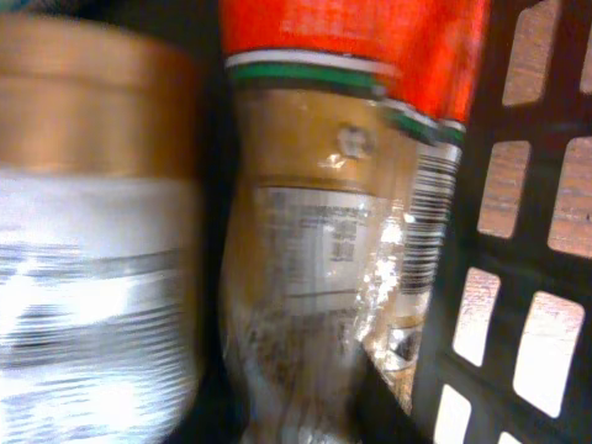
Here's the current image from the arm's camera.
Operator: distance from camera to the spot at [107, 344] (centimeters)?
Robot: 7.5 centimeters
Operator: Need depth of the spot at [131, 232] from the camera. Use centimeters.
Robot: 7.4 centimeters
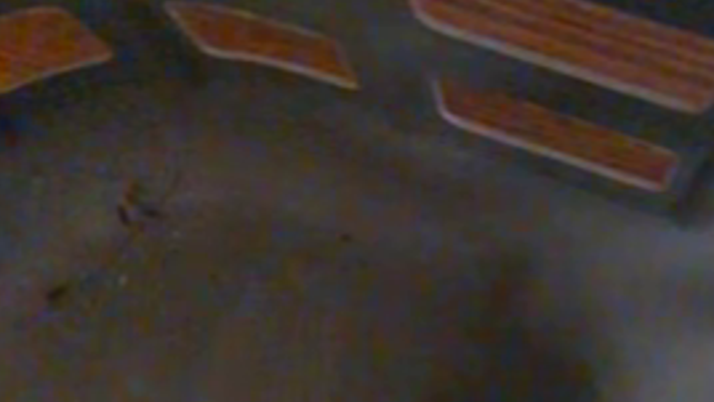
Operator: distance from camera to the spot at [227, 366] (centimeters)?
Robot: 11.2 centimeters
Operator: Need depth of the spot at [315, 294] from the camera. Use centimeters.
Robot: 11.1 centimeters
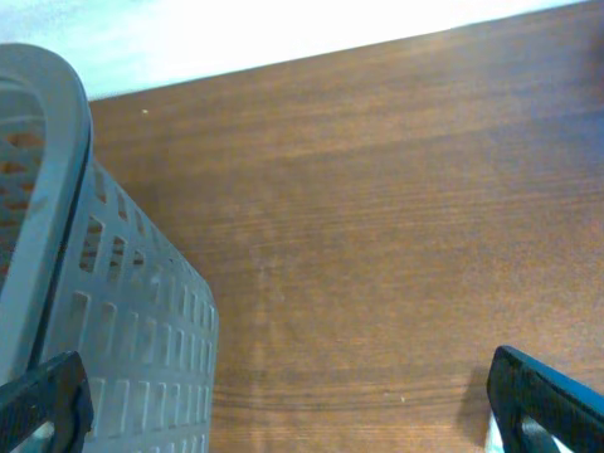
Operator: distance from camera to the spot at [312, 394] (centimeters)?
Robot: 37.2 centimeters
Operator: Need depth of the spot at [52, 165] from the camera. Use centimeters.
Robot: 15.7 centimeters
